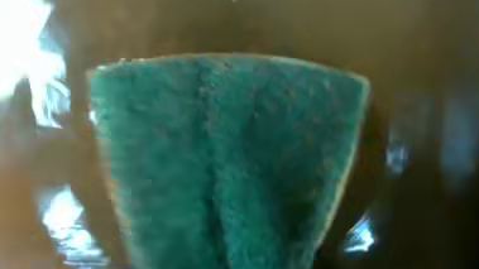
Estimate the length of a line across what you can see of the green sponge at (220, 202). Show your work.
Real span ~ 5.2 cm
Edge pixels: (113, 202), (339, 202)
Apparent span = 339 - 113 = 226 px
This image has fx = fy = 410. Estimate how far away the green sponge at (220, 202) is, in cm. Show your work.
Depth = focal length * real span / apparent span = 410 * 5.2 / 226 = 9.4 cm
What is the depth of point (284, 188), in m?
0.09
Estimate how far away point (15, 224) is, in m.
0.10
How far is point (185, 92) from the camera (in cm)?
8.8
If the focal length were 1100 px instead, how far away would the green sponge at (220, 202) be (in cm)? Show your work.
Depth = focal length * real span / apparent span = 1100 * 5.2 / 226 = 25.3 cm
